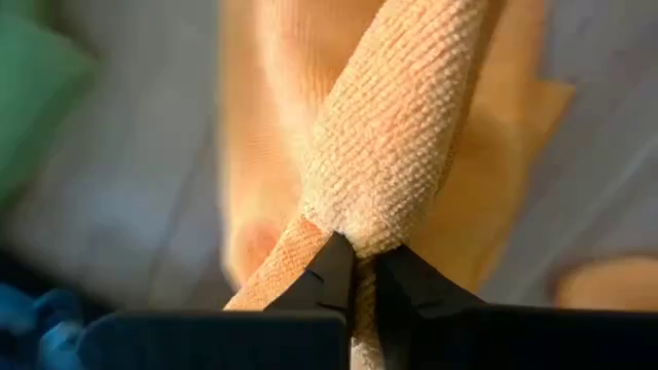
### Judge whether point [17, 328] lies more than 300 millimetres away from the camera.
No.

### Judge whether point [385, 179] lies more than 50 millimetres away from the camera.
Yes.

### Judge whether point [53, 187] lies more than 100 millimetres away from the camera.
Yes.

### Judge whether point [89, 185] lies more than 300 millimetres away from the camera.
No.

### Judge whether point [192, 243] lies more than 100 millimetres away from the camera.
Yes.

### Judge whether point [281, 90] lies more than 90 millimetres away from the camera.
Yes.

